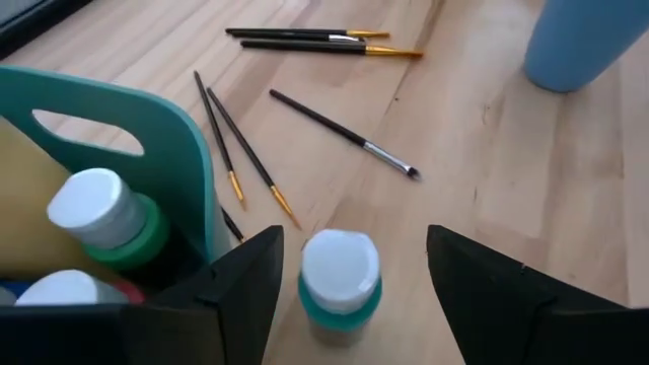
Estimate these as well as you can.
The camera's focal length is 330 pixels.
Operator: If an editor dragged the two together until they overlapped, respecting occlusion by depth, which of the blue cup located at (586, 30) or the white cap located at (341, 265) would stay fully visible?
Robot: The white cap.
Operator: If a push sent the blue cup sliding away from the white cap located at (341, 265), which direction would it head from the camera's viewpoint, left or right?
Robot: Right.
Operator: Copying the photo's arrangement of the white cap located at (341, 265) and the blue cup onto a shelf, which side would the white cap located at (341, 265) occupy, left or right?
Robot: Left.
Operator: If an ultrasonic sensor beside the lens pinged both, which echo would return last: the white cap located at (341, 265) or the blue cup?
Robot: The blue cup.
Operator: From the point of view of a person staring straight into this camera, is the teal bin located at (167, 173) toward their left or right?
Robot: Right.
